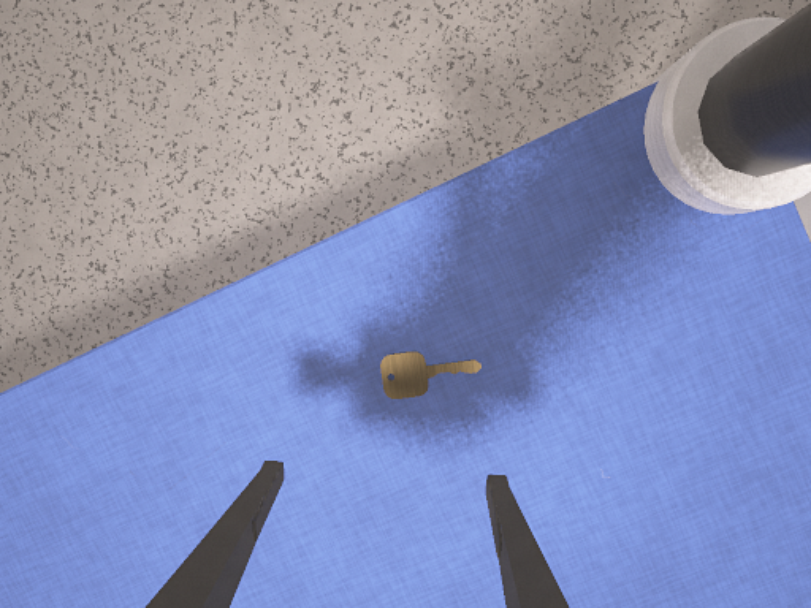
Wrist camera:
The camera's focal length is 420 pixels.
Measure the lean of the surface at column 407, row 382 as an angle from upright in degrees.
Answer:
approximately 90 deg
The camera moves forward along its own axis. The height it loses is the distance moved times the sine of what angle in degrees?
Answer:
approximately 86 deg
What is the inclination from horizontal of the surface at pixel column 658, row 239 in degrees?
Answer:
approximately 0 deg
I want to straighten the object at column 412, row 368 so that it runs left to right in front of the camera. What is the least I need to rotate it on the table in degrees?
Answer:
approximately 8 deg
